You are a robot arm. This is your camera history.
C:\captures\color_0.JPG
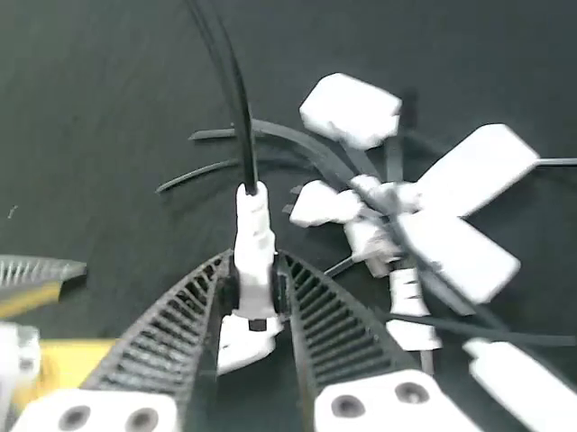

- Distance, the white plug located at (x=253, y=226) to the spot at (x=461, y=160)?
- About 14.2 cm
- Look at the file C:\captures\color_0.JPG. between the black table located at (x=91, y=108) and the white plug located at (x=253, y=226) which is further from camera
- The black table
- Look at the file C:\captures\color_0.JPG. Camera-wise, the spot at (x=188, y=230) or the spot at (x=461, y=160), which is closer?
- The spot at (x=461, y=160)
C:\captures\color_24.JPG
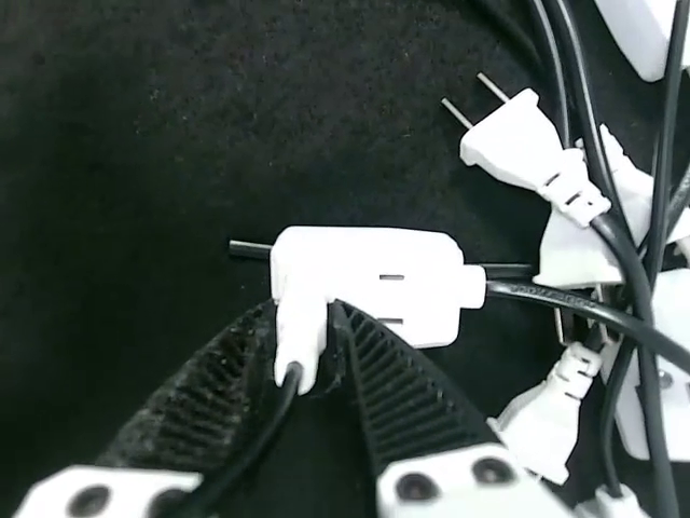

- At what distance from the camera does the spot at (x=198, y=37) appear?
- About 13.5 cm
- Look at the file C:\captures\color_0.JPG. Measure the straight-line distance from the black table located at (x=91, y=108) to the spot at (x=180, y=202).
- About 13.1 cm
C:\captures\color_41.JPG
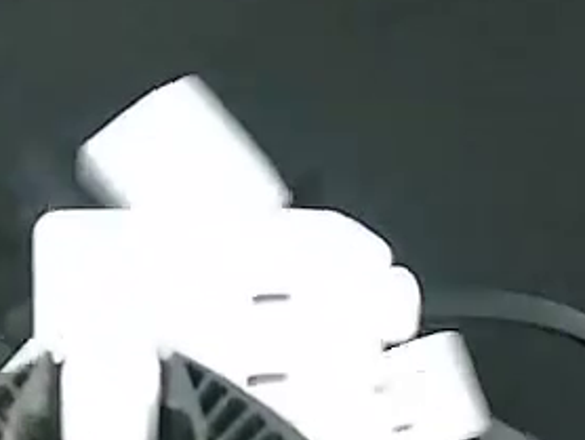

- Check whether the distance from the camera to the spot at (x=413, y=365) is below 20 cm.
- Nope
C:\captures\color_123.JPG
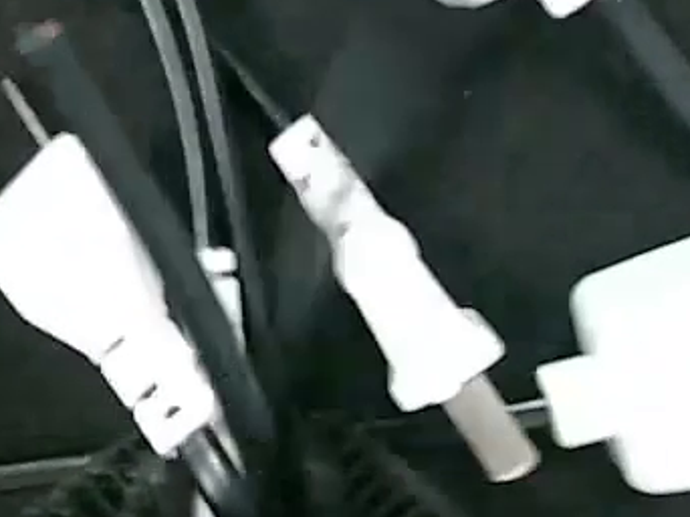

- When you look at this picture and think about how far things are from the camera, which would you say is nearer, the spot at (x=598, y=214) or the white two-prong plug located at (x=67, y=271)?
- The white two-prong plug located at (x=67, y=271)
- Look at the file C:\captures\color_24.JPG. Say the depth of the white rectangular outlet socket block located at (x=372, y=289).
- About 12.5 cm
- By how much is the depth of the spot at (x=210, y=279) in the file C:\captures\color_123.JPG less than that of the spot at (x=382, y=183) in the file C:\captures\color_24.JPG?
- 2.7 cm
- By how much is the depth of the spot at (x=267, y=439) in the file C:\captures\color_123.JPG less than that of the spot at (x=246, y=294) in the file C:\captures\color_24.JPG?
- 2.1 cm
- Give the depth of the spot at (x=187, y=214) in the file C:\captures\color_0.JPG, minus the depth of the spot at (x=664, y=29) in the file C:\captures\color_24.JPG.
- 14.4 cm
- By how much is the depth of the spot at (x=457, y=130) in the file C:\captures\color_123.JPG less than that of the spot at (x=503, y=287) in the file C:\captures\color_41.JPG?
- 17.4 cm
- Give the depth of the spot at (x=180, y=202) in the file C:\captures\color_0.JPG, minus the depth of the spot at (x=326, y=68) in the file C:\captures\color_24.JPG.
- 13.9 cm
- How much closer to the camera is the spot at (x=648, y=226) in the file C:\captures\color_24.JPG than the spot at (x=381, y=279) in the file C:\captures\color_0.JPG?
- 9.4 cm
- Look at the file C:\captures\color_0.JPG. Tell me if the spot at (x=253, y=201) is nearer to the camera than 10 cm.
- Nope
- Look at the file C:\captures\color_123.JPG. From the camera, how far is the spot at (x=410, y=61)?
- About 12.7 cm
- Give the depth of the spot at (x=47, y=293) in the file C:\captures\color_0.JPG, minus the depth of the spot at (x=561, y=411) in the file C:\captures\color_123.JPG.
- 7.4 cm
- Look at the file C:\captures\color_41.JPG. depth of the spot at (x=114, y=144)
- About 26.8 cm
